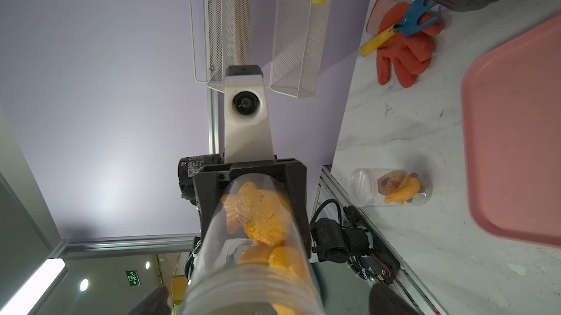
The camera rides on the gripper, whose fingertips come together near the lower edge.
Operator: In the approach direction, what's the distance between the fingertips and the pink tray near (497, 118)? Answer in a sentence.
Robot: That'd be 8.2 inches.
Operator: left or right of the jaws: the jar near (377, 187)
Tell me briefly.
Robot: My answer: right.
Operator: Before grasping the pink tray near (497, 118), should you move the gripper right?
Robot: yes
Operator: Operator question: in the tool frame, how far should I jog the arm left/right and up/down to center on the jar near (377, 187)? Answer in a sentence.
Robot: Move 7.3 inches right and 3.4 inches down.
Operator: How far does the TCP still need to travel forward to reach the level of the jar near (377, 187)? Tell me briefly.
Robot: Approx. 9.8 inches.
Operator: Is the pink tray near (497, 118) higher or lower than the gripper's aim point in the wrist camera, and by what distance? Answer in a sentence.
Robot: I'd say 1.2 inches up.
